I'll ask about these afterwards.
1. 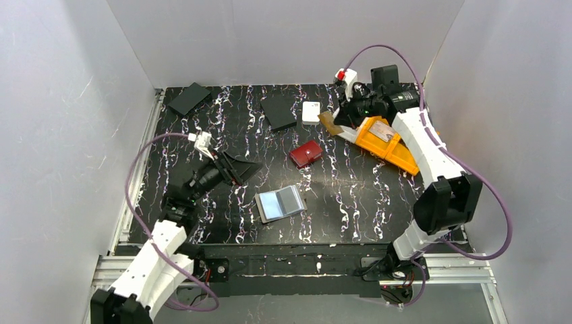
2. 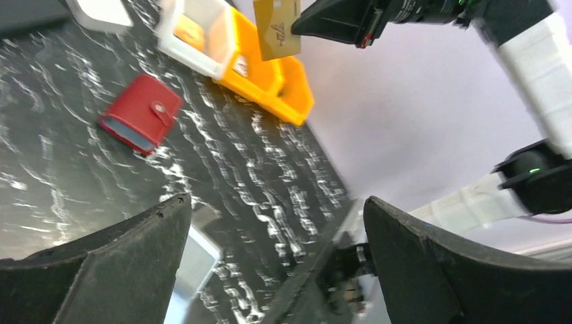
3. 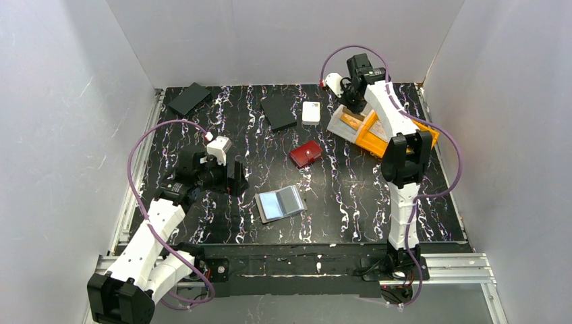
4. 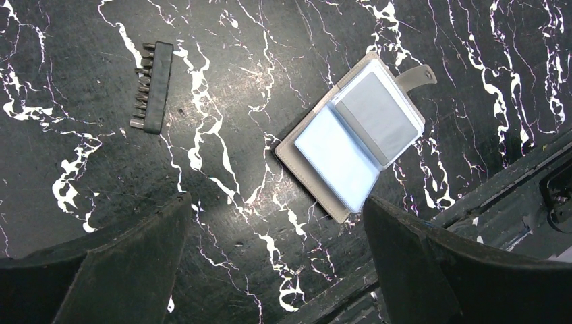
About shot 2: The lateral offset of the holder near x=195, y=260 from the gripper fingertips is 10 cm to the left.
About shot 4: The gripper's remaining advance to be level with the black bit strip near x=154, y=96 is 12 cm.
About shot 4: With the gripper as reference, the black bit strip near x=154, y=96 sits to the left.
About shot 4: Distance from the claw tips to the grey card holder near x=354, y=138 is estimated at 18 cm.
